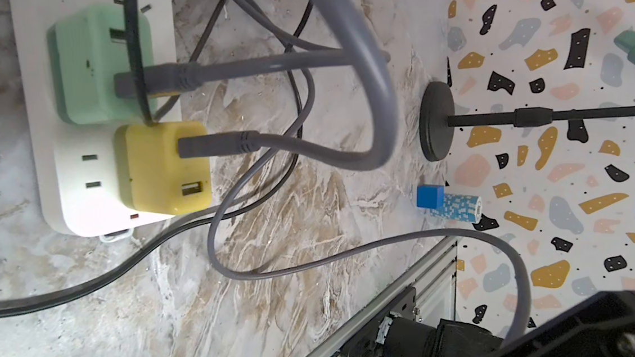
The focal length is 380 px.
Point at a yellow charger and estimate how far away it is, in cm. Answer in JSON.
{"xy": [163, 180], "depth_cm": 17.0}
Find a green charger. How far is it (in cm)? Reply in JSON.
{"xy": [89, 53], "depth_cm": 14.5}
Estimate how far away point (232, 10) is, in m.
0.283
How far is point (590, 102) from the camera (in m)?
0.581
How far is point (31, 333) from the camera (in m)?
0.201
